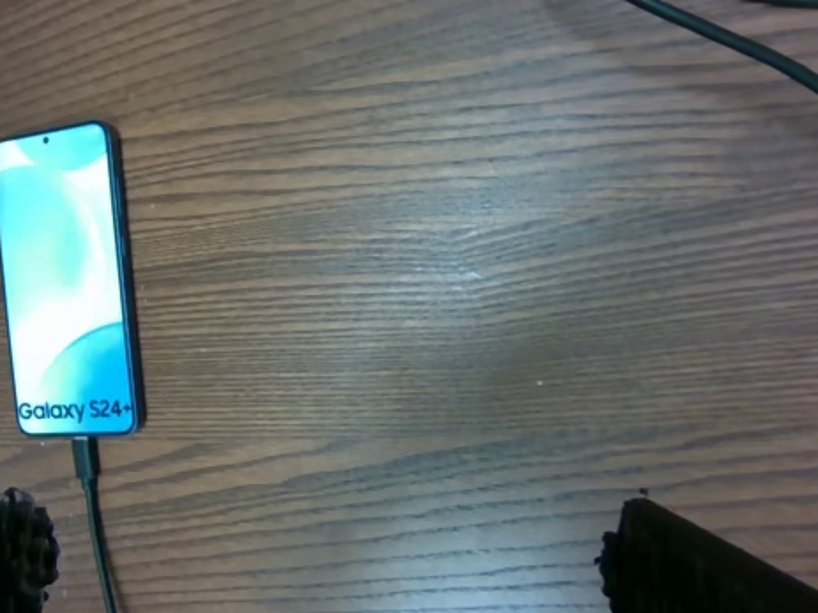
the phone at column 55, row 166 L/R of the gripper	left
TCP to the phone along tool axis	8.8 inches
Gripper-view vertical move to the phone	up
